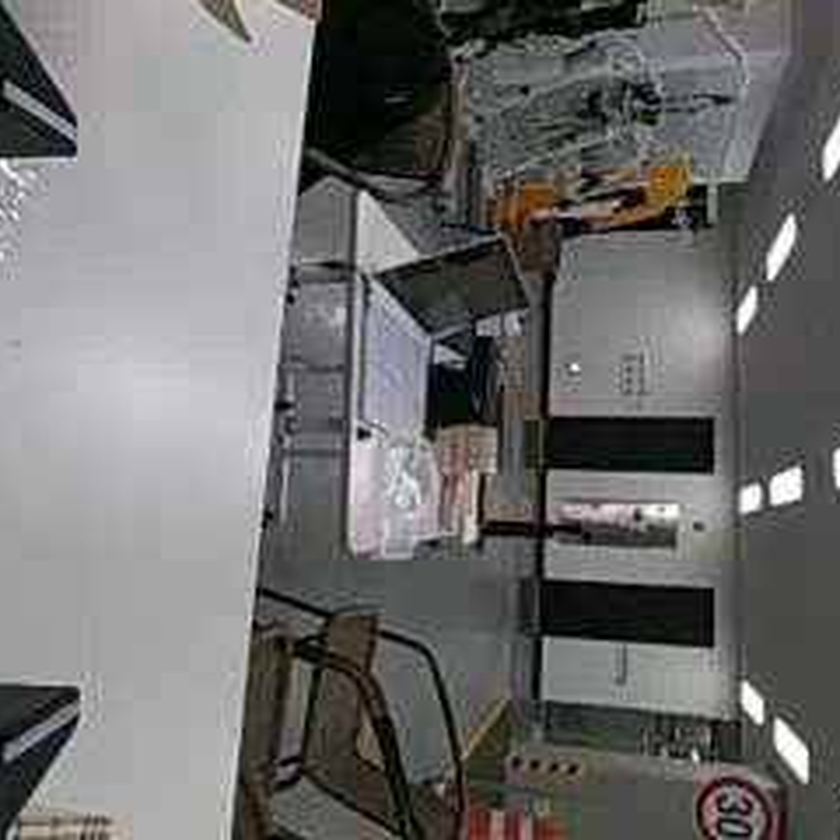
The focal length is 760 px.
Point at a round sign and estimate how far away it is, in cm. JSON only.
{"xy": [736, 806], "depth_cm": 426.2}
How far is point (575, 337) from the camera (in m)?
9.88
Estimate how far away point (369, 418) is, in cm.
125.8
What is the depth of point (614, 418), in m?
9.75
